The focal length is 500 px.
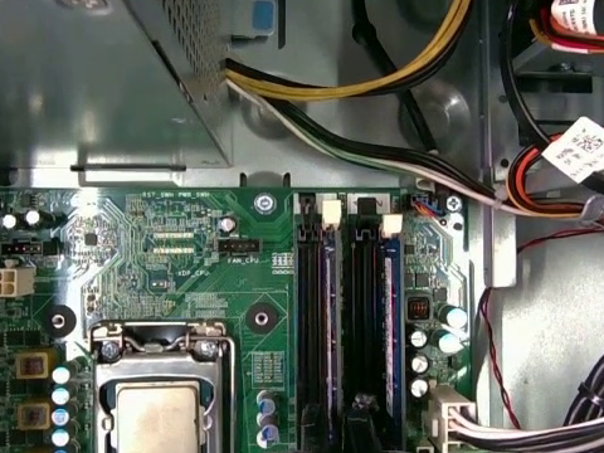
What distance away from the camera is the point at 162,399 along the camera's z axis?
0.179m

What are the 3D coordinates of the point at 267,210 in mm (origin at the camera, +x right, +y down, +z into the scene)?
(-13, -6, 189)

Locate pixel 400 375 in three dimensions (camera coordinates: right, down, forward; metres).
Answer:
(0.034, 0.051, 0.170)

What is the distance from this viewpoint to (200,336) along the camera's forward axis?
0.183 metres

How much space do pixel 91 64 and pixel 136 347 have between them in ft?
0.407

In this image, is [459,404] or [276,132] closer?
[459,404]

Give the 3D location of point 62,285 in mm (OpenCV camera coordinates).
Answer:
(-89, 22, 185)

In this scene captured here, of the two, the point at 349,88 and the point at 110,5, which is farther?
the point at 349,88

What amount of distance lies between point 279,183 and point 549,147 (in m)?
0.101

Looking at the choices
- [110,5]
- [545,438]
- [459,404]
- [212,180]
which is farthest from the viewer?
[212,180]

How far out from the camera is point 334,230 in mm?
170

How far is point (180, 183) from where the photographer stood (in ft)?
0.633

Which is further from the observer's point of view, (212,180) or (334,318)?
(212,180)

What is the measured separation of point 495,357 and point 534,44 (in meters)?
0.120

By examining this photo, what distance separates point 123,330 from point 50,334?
0.027 meters

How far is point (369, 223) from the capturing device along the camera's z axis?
179 millimetres

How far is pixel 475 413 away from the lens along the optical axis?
167mm

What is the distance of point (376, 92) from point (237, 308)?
0.304ft

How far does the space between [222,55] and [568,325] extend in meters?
0.177

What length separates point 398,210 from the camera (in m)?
0.192

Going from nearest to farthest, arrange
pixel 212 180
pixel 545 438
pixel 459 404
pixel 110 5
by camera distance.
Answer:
pixel 110 5 → pixel 545 438 → pixel 459 404 → pixel 212 180

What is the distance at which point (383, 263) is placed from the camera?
0.568ft

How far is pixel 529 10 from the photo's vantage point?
163 mm
